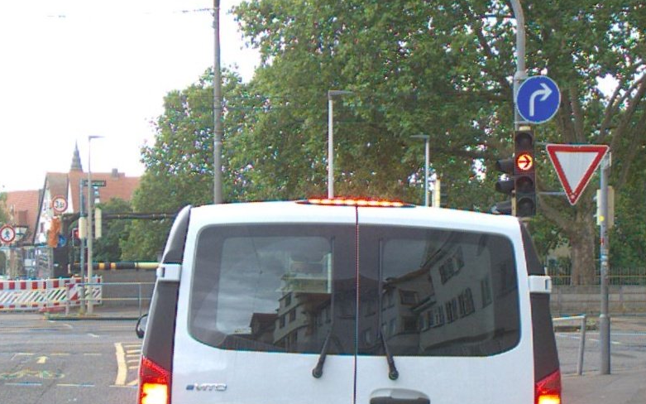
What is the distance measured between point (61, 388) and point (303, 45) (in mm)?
31431

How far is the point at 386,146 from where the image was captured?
2015 inches

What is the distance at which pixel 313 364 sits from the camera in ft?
17.7

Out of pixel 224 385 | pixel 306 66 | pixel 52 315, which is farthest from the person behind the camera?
pixel 306 66

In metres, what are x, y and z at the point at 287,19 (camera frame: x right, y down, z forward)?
(-1.26, -6.05, 47.21)

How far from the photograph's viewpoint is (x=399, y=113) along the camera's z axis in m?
42.8

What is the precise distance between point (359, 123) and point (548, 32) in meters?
7.41

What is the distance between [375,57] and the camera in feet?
140

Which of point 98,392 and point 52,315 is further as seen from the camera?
point 52,315

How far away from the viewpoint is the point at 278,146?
4820cm

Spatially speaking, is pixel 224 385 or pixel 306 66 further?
pixel 306 66

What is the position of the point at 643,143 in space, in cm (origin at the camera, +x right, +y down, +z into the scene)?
(1202, -206, 5083)

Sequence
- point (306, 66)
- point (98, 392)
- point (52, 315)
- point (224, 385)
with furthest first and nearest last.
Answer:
1. point (306, 66)
2. point (52, 315)
3. point (98, 392)
4. point (224, 385)

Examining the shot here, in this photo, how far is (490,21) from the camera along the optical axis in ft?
152

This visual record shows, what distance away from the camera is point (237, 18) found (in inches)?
1811

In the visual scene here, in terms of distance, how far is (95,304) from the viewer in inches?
1848

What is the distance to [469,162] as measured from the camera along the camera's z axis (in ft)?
162

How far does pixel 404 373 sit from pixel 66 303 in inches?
1667

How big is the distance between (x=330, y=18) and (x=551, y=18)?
24.2ft

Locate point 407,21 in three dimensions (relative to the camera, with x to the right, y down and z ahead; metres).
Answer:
(2.61, -5.34, 42.21)

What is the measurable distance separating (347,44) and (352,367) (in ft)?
126

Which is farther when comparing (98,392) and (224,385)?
(98,392)

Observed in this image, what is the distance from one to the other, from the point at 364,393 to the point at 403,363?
0.65 feet
